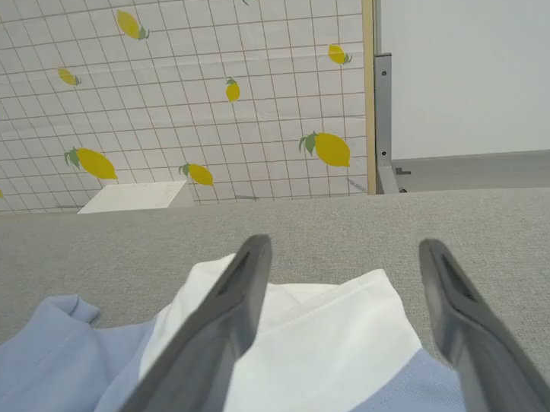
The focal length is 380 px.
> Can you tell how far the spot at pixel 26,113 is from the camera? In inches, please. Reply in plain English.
Measured from the camera, the spot at pixel 26,113 is 36.6 inches away.
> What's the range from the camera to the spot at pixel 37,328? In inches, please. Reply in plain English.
Measured from the camera, the spot at pixel 37,328 is 11.3 inches away.
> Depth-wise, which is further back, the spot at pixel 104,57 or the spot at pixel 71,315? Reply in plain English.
From the camera's viewpoint, the farther of the spot at pixel 104,57 and the spot at pixel 71,315 is the spot at pixel 104,57.
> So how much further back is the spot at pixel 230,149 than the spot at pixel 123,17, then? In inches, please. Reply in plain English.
With the spot at pixel 123,17 set to zero depth, the spot at pixel 230,149 sits at 4.8 inches.
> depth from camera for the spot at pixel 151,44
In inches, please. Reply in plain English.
The spot at pixel 151,44 is at a depth of 31.2 inches.
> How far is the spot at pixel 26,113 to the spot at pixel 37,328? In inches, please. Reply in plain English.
From the spot at pixel 26,113 to the spot at pixel 37,328 it is 32.0 inches.
